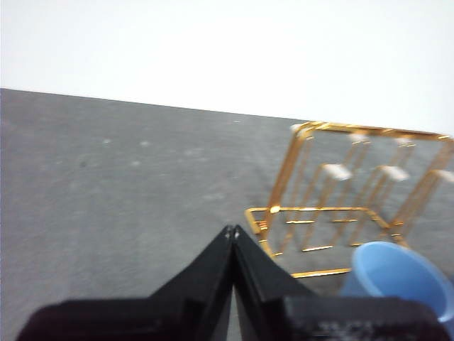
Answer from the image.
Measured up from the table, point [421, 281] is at 0.088 metres.
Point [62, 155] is 0.000 metres above the table.
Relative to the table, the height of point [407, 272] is 0.086 metres.
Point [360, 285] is 0.094 metres above the table.
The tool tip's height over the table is 0.200 metres.
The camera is 0.290 metres above the table.
